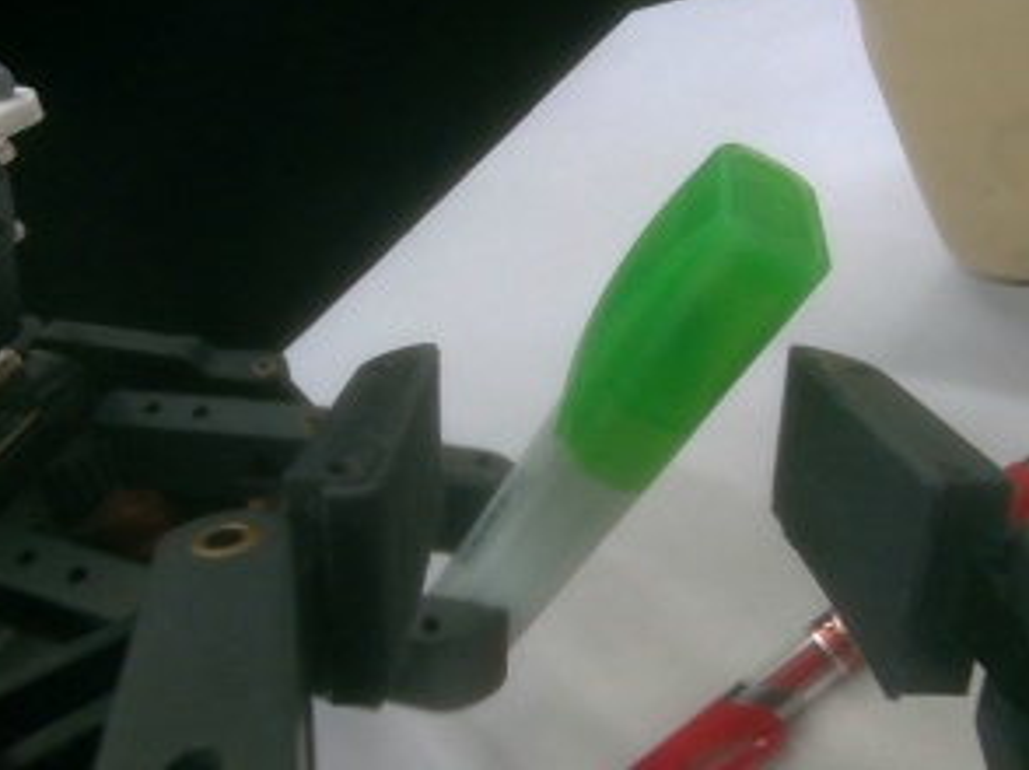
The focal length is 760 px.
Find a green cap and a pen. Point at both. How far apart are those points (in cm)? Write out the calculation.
Green cap: at (719, 271), depth ≈ 7.7 cm
Pen: at (817, 663), depth ≈ 15.7 cm
Difference in the image plane ≈ 8.3 cm
Depth difference = 15.7 - 7.7 = 8.0 cm
Distance = √(difference in the image plane² + depth difference²) = √(8.3² + 8.0²) = 11.5 cm
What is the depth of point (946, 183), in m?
0.19
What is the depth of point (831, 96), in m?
0.33
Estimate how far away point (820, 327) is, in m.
0.24
